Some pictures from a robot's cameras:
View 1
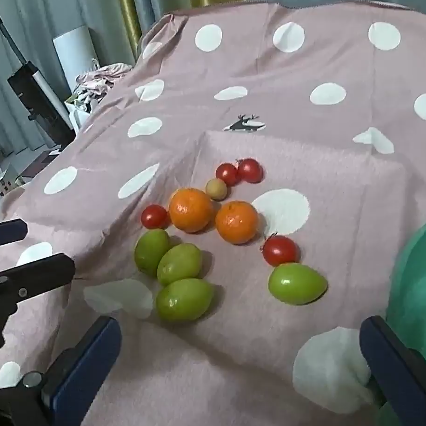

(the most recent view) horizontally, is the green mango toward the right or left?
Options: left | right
right
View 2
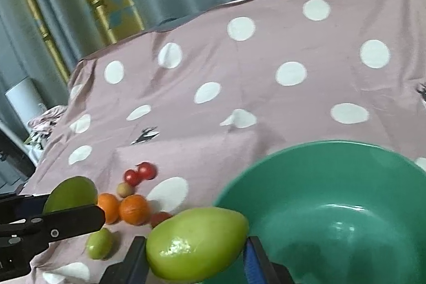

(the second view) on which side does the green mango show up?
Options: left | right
left
